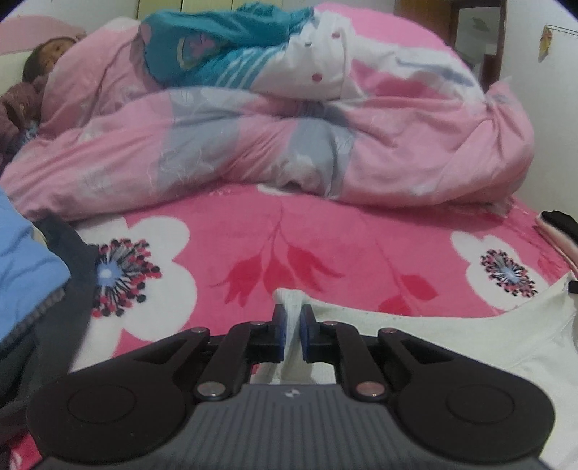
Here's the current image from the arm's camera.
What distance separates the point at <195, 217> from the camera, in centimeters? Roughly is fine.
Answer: 38
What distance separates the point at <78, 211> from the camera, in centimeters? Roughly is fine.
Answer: 29
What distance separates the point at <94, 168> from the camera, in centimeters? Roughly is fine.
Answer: 30
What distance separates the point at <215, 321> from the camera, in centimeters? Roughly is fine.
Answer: 25
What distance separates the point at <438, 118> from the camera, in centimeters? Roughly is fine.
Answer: 47
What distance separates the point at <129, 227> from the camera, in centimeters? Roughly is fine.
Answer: 33
